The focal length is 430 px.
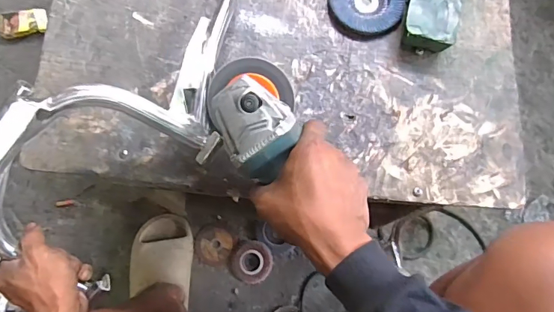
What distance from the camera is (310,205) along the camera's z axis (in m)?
0.360

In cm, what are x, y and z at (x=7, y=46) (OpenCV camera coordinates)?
(-64.9, -26.4, 103.0)

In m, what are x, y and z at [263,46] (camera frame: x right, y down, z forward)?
(-0.017, -0.140, 0.545)

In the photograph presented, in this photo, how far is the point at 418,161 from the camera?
1.672 feet

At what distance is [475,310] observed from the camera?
13.97 inches

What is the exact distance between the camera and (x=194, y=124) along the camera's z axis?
18.78 inches

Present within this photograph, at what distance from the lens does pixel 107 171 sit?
0.504 meters

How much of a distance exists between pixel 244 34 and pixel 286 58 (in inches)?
2.50

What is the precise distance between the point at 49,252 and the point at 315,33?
40.5 centimetres

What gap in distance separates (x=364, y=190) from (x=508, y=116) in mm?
257

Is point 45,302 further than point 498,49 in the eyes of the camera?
No

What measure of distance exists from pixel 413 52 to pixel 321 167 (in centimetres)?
26.1

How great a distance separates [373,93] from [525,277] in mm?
273

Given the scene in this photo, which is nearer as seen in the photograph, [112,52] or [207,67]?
[207,67]

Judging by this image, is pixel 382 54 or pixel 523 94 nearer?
pixel 382 54

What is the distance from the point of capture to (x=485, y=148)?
517mm

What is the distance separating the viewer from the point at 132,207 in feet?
3.004

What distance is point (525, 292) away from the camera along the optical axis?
1.082 ft

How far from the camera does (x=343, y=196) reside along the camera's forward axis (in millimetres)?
376

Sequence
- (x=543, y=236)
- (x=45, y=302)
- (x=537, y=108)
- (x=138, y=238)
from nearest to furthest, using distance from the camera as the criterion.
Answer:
1. (x=543, y=236)
2. (x=45, y=302)
3. (x=138, y=238)
4. (x=537, y=108)

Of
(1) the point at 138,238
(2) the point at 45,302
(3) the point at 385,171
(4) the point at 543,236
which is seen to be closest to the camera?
(4) the point at 543,236

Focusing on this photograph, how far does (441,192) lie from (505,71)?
0.188m

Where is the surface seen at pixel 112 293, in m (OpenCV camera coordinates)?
(-0.341, 0.285, 0.884)
